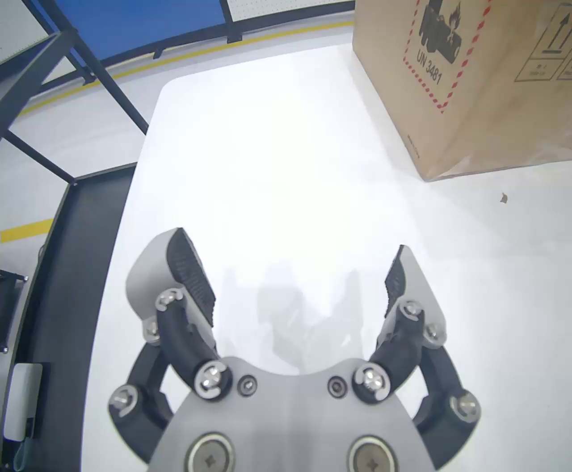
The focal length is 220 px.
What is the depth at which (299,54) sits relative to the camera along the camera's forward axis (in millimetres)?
362

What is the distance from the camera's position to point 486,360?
150 millimetres

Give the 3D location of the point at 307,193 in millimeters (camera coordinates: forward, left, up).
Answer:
(237, -17, 47)

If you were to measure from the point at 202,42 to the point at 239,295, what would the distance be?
259.1 centimetres

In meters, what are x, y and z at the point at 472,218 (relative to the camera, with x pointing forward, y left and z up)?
(0.200, -0.174, 0.017)

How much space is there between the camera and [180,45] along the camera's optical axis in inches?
72.41

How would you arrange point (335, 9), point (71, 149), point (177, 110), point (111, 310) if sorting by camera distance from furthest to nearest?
point (335, 9), point (71, 149), point (177, 110), point (111, 310)

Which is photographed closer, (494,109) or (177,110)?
(494,109)

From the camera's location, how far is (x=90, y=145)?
137.6cm

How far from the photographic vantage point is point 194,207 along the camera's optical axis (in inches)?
9.85

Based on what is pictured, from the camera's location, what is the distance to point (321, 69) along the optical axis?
332 millimetres

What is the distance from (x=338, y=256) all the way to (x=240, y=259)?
0.096 meters

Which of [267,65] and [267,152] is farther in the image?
[267,65]

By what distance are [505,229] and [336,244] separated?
0.529ft

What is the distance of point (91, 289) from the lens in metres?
0.476

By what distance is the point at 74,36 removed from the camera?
34.3cm

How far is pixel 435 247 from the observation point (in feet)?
0.637

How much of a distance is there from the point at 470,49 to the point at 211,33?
2478mm

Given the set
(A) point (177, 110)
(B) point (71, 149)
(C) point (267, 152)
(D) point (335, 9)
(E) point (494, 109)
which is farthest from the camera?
(D) point (335, 9)

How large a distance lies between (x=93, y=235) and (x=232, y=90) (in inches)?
21.19

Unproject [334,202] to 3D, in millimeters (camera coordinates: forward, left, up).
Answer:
(227, -45, 35)

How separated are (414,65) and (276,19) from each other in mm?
2297
